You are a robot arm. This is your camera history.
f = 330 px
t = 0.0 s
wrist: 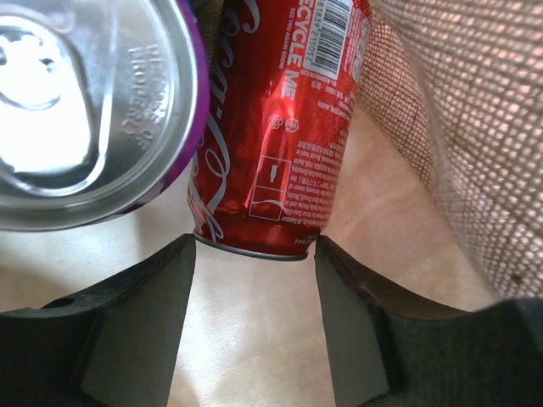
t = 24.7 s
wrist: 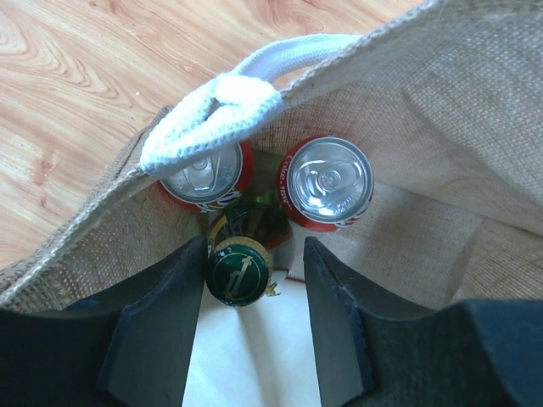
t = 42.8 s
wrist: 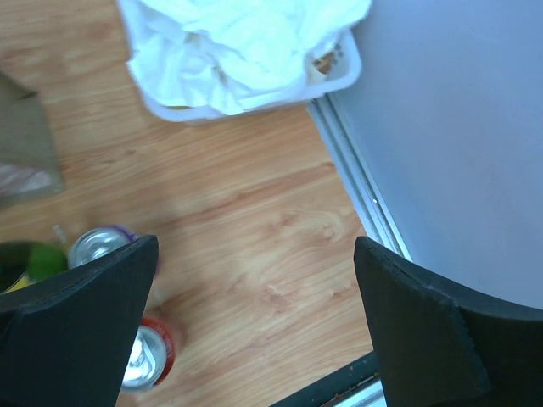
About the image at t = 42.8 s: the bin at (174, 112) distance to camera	36 cm
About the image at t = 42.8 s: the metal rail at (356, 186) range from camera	50 cm
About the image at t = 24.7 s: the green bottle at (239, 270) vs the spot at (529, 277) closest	The green bottle at (239, 270)
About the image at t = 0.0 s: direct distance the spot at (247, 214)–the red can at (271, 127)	3 cm
